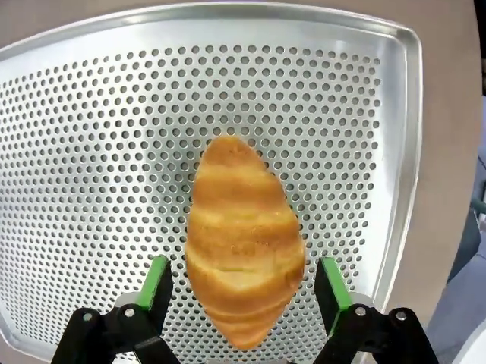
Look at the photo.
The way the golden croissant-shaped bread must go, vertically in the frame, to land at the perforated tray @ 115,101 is up.
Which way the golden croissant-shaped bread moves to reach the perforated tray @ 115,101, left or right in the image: left.
